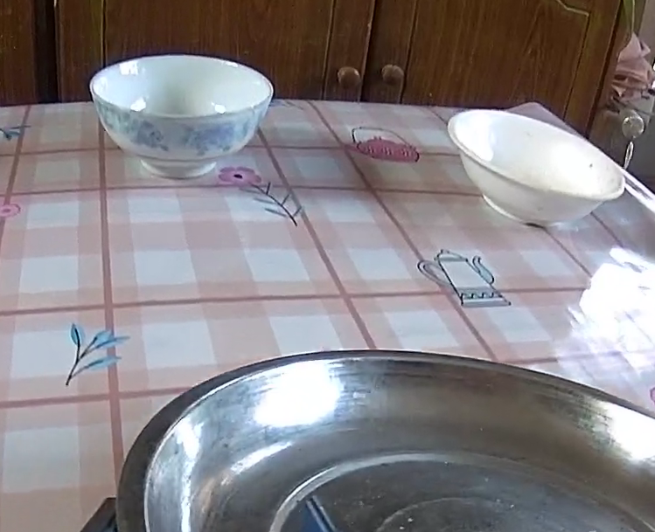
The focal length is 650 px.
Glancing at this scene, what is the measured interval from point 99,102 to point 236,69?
120 mm

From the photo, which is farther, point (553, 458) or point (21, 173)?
point (21, 173)

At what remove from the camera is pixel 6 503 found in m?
0.22

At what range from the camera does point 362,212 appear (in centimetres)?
46.8

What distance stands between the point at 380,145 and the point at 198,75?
172 mm

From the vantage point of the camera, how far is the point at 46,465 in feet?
0.80

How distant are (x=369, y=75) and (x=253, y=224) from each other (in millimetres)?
447

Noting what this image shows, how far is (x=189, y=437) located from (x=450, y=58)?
0.75 meters

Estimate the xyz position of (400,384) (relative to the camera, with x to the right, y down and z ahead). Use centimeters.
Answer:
(2.5, 3.9, 21.4)

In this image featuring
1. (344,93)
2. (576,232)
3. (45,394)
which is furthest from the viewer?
(344,93)

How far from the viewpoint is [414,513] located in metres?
0.18

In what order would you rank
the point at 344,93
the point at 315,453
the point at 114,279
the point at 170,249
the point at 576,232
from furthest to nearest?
1. the point at 344,93
2. the point at 576,232
3. the point at 170,249
4. the point at 114,279
5. the point at 315,453

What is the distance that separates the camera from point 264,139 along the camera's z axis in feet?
1.78

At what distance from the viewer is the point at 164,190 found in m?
0.45

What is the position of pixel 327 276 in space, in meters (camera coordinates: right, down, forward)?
(0.000, 0.006, 0.390)

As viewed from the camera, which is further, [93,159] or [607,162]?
[607,162]

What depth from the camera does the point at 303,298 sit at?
0.37 metres

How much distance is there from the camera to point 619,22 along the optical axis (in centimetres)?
83.8

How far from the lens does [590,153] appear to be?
1.762 feet

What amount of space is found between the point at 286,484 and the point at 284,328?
165 millimetres

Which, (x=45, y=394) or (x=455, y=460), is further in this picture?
(x=45, y=394)

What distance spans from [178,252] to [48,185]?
0.13 meters

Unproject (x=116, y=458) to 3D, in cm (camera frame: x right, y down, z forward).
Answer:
(-8.7, 8.0, 25.4)
